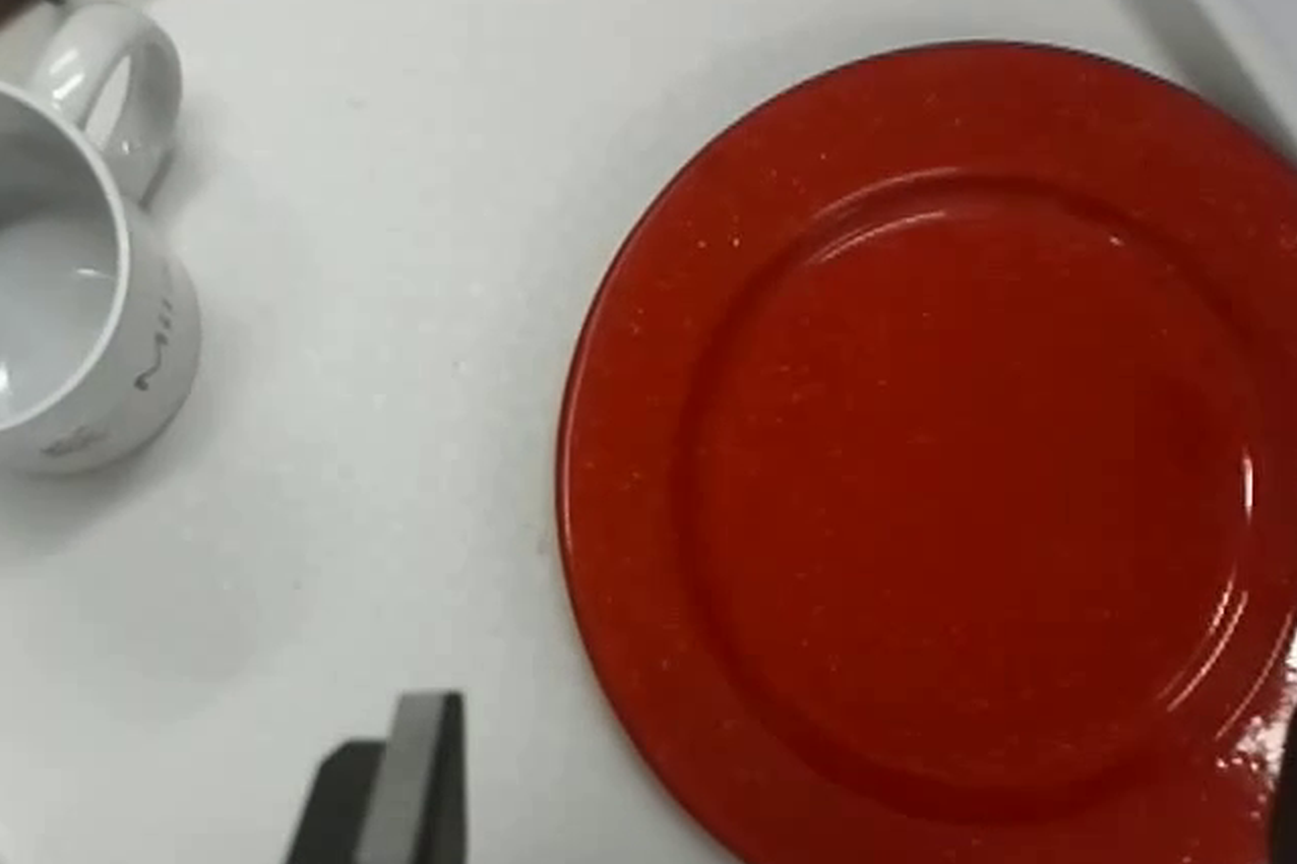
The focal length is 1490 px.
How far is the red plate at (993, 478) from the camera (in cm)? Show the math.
Actual size ≈ 26.1 cm
Edge pixels: (719, 838), (1262, 142)
Size in the image = √((1262 − 719)² + (838 − 142)²) = 883 px
Depth = focal length × actual size / size in the image = 1490 × 26.1 / 883 = 44.0 cm
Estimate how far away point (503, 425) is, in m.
0.445
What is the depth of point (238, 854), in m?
0.432
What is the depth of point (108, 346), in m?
0.347
